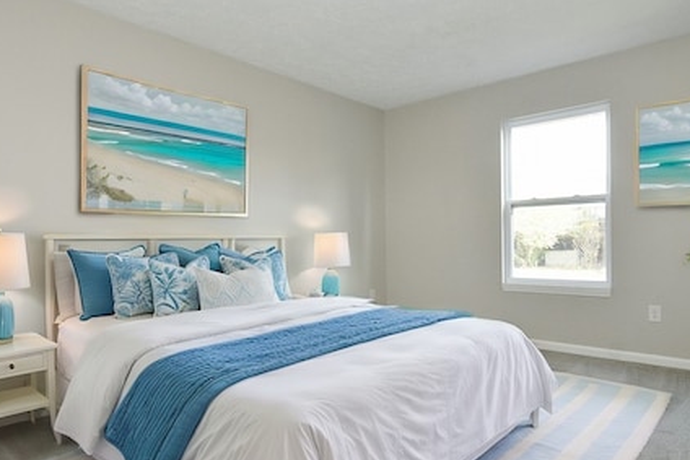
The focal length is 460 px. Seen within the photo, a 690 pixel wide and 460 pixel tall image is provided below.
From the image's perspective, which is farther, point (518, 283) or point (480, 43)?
point (518, 283)

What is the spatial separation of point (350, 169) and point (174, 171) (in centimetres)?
199

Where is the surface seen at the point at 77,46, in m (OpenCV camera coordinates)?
(-1.70, -1.17, 3.05)

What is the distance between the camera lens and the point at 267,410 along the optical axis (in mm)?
1399

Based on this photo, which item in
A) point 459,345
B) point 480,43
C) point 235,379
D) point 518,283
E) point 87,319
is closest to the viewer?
point 235,379

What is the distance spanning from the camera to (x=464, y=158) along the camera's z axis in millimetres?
4682

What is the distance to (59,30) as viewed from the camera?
2980mm

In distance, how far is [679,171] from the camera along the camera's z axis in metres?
3.38

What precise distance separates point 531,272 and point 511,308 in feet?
1.28

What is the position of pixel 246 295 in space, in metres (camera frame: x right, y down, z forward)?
(-0.62, 0.42, 2.94)

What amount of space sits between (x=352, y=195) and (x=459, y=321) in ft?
8.65

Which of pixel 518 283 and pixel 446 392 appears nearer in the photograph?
pixel 446 392

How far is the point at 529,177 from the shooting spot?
14.2ft

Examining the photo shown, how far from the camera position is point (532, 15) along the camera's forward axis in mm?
3078

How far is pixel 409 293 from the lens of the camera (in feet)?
16.9

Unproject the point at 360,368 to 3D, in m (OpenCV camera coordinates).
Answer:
(0.06, 0.53, 1.75)

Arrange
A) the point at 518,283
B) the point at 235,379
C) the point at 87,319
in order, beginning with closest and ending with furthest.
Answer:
the point at 235,379 → the point at 87,319 → the point at 518,283

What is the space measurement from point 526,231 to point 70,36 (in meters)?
3.91

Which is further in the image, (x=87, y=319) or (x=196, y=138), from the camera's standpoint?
(x=196, y=138)

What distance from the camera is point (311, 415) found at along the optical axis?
1375 millimetres

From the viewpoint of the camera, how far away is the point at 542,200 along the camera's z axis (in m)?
4.20

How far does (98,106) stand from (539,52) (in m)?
3.31

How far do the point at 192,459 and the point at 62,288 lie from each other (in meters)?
1.82
